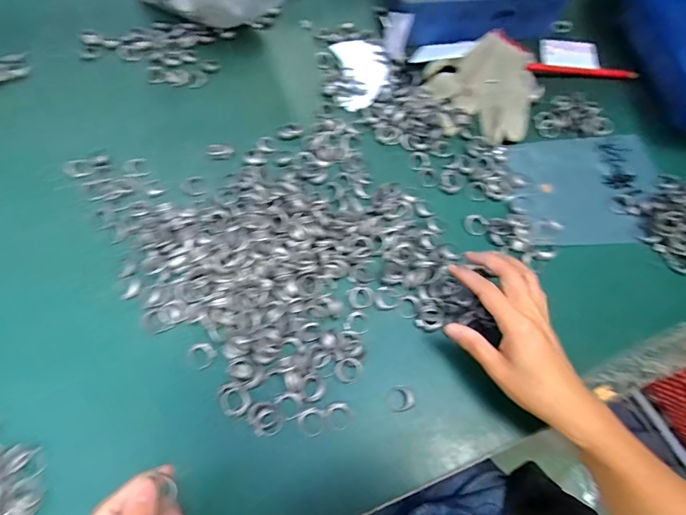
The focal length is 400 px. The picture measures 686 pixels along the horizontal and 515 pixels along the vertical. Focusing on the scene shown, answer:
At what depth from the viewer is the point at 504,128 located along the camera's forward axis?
0.481 m

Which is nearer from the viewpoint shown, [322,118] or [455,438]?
[455,438]

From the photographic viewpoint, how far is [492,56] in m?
0.593

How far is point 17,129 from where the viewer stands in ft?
1.596

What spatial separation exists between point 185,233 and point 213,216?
3.4 cm

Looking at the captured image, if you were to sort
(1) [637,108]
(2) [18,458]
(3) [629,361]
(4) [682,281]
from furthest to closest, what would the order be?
(1) [637,108]
(4) [682,281]
(3) [629,361]
(2) [18,458]

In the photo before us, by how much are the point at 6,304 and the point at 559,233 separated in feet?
1.906

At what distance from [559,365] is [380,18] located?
0.540 meters

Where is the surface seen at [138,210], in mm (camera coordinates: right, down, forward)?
(-221, -51, 432)

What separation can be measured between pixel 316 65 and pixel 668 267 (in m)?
0.494

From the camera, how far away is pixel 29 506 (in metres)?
0.307

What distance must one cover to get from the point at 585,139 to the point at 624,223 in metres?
0.120

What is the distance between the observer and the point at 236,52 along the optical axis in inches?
21.91

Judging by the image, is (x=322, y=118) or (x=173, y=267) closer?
(x=173, y=267)

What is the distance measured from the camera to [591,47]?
23.12 inches

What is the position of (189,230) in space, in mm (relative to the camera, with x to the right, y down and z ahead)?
(-159, -28, 413)

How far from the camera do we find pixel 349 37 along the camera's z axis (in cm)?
58.7

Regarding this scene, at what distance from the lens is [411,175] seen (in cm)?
47.3

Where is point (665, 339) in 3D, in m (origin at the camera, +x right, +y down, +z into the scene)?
(0.318, 0.081, 0.393)

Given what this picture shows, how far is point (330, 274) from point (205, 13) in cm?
42.4

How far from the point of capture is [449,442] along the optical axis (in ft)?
1.146

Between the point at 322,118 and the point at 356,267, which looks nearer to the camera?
the point at 356,267

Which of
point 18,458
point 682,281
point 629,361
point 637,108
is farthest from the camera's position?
point 637,108
